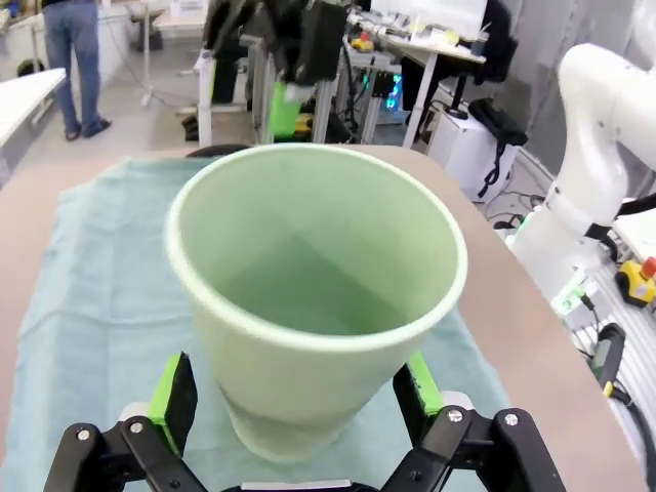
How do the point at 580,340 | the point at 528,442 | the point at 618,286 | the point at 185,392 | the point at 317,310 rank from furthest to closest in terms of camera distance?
the point at 618,286
the point at 580,340
the point at 317,310
the point at 185,392
the point at 528,442

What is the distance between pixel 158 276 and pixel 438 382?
0.753 ft

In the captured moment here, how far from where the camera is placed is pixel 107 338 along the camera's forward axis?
0.230 meters

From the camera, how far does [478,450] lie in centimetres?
8.8

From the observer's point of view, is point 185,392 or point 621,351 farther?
point 621,351

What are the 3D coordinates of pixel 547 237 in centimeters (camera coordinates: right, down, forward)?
(34.1, -2.5, 48.7)

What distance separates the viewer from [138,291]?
26.6cm

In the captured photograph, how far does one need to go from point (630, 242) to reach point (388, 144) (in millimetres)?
2084

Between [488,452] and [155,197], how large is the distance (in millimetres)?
347

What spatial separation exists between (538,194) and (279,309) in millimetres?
2910

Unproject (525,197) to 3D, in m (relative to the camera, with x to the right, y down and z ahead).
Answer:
(1.480, -0.409, 2.391)

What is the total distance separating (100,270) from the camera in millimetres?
267

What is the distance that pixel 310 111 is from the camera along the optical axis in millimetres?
2215

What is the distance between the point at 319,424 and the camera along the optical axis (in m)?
0.118

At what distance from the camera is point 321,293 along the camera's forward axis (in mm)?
149

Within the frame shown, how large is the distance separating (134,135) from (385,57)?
1.687m

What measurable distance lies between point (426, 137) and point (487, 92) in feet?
4.564

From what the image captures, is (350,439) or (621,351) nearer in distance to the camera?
(350,439)

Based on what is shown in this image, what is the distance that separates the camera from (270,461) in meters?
0.193

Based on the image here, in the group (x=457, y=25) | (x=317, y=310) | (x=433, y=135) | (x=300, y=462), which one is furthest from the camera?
(x=433, y=135)

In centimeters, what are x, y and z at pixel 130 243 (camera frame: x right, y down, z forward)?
(-16.5, -0.9, 29.7)

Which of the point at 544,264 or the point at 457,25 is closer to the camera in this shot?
the point at 544,264

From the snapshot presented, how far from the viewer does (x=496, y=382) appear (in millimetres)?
236
